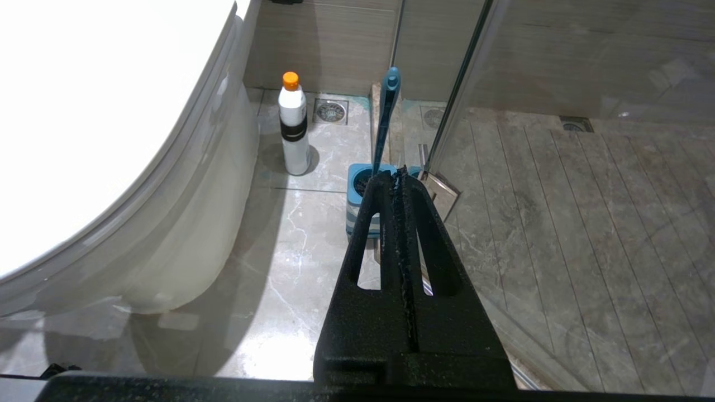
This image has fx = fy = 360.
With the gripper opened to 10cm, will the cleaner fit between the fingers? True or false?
true
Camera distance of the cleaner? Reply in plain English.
The distance from the camera to the cleaner is 75.8cm.
